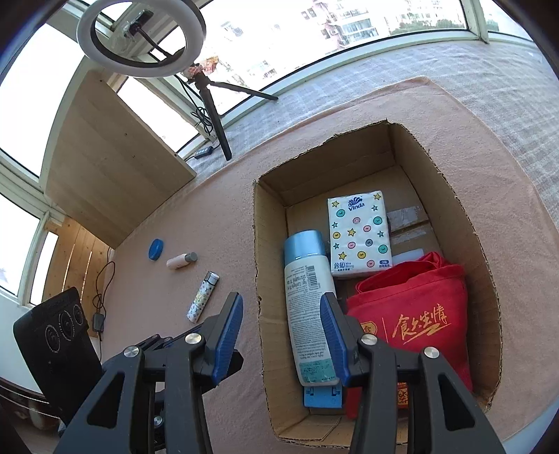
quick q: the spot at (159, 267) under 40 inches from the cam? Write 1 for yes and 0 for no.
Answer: 1
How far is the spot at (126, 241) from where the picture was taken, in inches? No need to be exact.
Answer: Approx. 24 inches
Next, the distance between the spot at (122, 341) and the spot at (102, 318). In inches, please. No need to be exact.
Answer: Approx. 10 inches
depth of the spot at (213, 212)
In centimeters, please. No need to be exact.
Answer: Approx. 37 centimeters
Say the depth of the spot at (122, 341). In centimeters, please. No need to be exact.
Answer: Approx. 42 centimeters
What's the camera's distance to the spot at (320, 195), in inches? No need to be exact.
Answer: Approx. 10 inches
